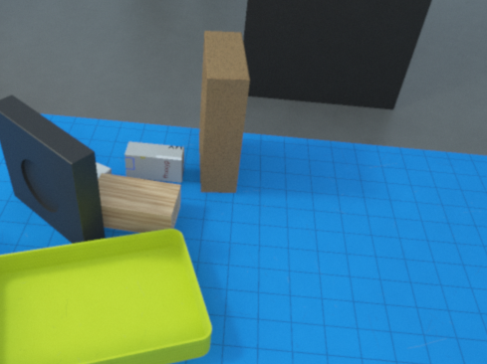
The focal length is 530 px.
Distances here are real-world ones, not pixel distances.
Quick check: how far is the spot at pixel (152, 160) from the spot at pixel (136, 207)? around 6.5 cm
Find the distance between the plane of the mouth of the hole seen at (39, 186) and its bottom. around 0.3 cm
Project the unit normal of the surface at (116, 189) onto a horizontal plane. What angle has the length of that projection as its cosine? around 90°
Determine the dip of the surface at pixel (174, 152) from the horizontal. around 0°
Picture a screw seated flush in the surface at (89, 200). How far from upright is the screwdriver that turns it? around 90°
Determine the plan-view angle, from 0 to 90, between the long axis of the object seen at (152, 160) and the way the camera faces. around 87°
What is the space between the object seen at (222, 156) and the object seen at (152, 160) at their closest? around 1.6 cm
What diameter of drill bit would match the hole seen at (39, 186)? around 4.8 cm
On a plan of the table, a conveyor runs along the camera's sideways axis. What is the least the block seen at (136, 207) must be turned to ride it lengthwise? around 7°
